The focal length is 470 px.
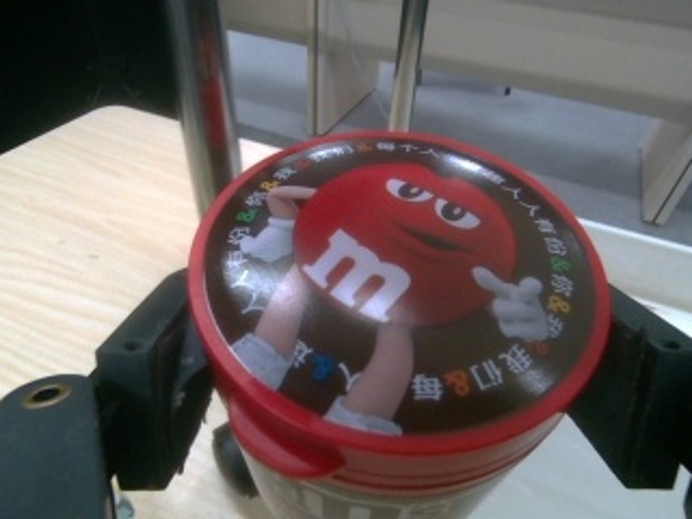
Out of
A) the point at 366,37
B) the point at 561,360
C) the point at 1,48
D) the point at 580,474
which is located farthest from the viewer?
the point at 366,37

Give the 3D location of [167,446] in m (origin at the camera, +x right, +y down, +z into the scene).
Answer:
(-0.027, 0.028, 0.070)

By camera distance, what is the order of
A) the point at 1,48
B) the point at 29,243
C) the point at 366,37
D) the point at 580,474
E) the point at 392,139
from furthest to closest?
the point at 366,37 → the point at 1,48 → the point at 29,243 → the point at 580,474 → the point at 392,139

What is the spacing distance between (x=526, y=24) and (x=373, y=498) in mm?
1458

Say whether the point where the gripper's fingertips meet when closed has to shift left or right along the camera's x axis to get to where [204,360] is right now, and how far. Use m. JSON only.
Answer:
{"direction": "left", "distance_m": 0.029}

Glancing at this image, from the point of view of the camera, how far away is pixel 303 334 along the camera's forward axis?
6.7 cm

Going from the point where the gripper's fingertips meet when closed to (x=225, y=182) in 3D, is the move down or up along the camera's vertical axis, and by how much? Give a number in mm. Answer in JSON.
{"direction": "up", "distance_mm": 21}

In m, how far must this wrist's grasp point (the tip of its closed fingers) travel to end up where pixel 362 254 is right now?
0.037

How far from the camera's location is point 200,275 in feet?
0.242

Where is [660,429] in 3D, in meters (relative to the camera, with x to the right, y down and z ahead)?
(0.048, 0.026, 0.072)

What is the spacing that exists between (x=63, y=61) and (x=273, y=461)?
136.6 centimetres

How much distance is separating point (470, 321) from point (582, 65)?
1.454 m

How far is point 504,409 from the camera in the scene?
0.203ft

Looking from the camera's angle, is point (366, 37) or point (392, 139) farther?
point (366, 37)

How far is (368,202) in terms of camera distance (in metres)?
0.084

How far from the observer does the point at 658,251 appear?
271 mm

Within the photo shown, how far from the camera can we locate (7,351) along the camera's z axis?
27.6cm

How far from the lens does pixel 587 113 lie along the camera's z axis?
1.934 metres

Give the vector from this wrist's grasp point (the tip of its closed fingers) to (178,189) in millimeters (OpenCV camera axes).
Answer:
(-153, -68, 296)

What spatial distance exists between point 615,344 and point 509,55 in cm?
145.2

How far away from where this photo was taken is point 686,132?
1.322 metres

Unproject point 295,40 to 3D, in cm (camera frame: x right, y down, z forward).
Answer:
(-17.1, -73.6, 156.5)

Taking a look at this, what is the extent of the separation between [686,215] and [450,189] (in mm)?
1700

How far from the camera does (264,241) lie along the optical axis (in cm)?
7.8

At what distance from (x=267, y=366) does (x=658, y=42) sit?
1.475 meters

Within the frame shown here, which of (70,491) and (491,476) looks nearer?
(70,491)

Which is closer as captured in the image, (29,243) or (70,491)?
(70,491)
